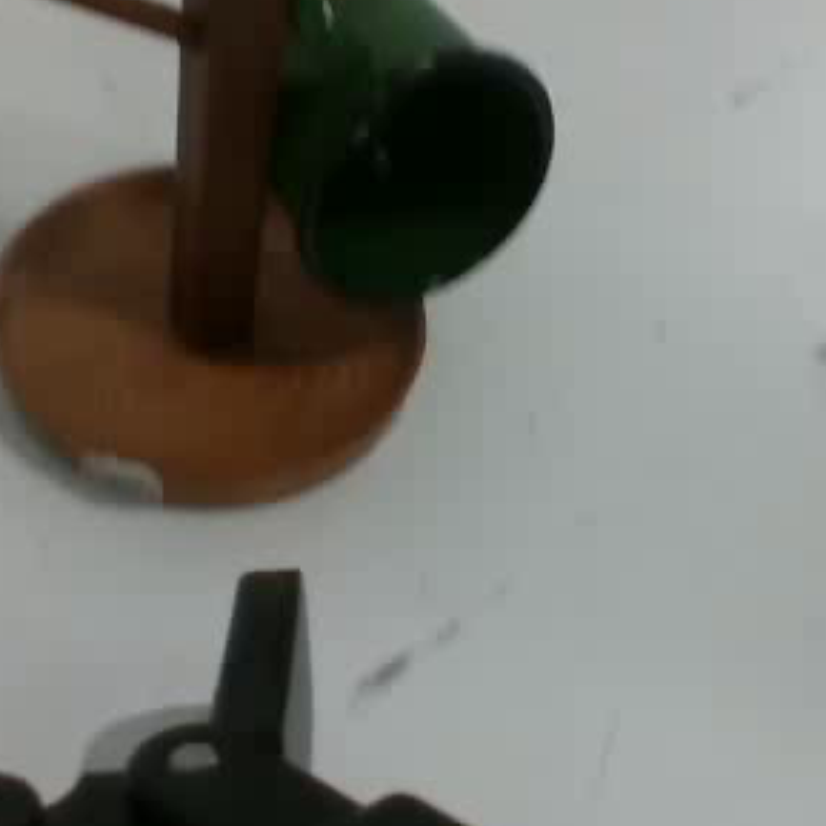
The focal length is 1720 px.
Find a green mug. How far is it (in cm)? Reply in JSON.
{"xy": [413, 141], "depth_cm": 56.8}
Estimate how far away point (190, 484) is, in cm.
54.3
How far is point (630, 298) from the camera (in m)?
0.64
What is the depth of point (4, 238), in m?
0.62
